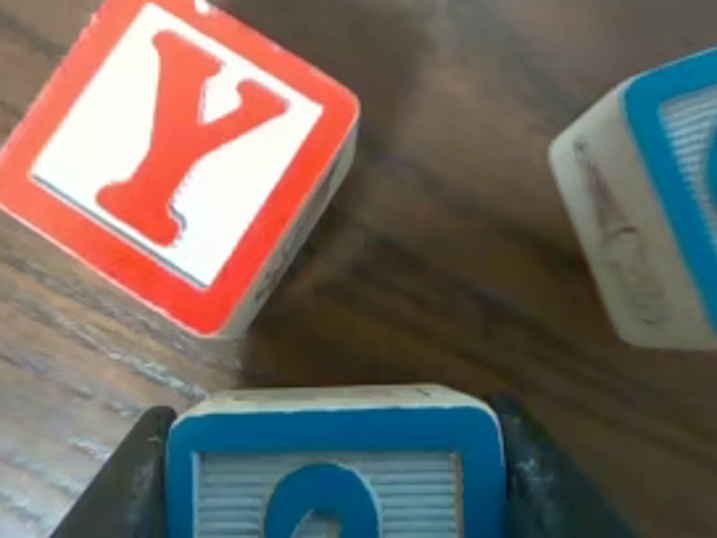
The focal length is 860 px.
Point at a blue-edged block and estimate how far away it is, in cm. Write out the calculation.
Position in the image: (378, 457)
Edges: (170, 515), (504, 515)
Apparent size = 504 - 170 = 334 px
True size ~ 3.0 cm
Distance from the camera = focal length * true size / apparent size = 860 * 3.0 / 334 = 7.7 cm
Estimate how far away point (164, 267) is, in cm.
8.7
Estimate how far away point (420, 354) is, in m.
0.114
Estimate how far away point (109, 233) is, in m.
0.088
